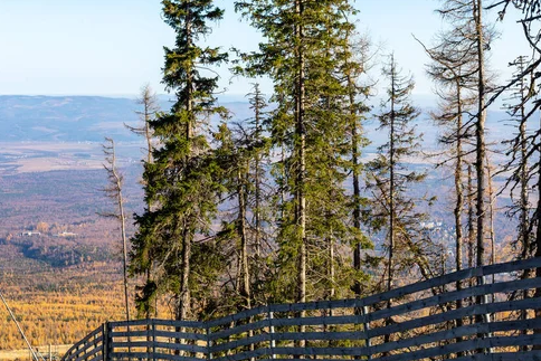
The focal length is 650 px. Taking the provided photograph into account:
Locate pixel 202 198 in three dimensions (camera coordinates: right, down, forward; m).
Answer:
(-2.26, 0.60, 21.55)

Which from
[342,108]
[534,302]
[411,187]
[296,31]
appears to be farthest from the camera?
[411,187]

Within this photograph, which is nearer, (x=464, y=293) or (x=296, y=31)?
(x=464, y=293)

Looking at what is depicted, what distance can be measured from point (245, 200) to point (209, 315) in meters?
4.14

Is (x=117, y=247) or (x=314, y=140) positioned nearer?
(x=314, y=140)

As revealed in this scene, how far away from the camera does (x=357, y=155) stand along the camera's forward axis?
23844 millimetres

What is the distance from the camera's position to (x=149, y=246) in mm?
22014

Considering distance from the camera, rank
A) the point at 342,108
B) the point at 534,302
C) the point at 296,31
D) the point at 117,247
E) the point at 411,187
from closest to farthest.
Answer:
1. the point at 534,302
2. the point at 296,31
3. the point at 342,108
4. the point at 411,187
5. the point at 117,247

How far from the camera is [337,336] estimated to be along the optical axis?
32.6 feet

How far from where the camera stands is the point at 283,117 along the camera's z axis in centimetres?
1916

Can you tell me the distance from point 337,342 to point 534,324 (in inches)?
546

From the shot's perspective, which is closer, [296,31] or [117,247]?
[296,31]

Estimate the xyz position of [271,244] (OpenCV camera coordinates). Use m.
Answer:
(0.02, 2.30, 23.29)

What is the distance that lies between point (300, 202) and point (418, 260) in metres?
7.41

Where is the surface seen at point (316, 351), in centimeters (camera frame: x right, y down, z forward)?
(76, 281, 1064)

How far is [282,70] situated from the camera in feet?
63.7

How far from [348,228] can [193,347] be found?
371 inches

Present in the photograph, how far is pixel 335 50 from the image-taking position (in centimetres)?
2383

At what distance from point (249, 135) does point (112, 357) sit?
8.28 meters

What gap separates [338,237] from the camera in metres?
23.2

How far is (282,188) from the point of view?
19.6 metres

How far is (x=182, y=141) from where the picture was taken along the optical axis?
832 inches

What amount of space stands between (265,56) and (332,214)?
5.73 metres
